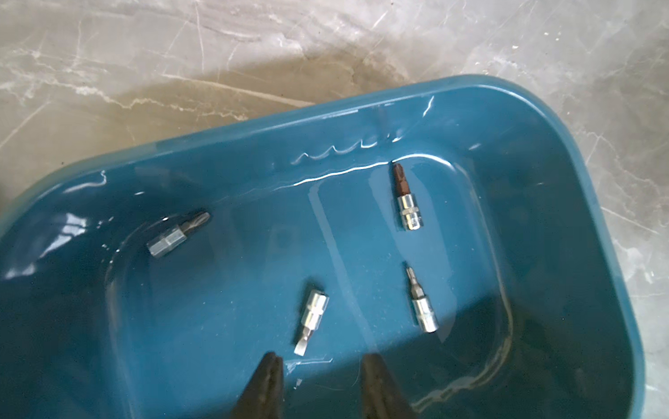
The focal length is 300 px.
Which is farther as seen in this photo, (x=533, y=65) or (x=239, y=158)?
(x=533, y=65)

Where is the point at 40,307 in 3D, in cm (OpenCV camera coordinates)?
(-11.8, 3.6, 11.4)

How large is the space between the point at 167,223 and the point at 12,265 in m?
0.064

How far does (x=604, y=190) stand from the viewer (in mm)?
225

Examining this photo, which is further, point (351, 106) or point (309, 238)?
point (309, 238)

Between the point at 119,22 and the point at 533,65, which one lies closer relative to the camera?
the point at 119,22

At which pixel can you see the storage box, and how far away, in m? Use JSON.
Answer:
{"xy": [536, 149], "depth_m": 0.150}

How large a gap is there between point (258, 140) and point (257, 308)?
0.305 feet

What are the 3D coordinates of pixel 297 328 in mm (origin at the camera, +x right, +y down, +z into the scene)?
(-22, 64, 173)

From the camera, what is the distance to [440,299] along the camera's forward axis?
0.619 feet

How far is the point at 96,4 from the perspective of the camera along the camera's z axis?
6.78 inches

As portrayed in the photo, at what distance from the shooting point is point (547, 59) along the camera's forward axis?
22.7 centimetres

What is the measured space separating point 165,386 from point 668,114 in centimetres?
38.6

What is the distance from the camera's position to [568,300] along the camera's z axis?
0.158m

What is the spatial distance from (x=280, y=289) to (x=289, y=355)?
0.114 ft

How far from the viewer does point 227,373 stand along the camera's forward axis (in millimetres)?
164

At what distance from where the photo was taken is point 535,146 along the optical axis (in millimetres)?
149

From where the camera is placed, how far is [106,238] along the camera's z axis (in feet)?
0.468
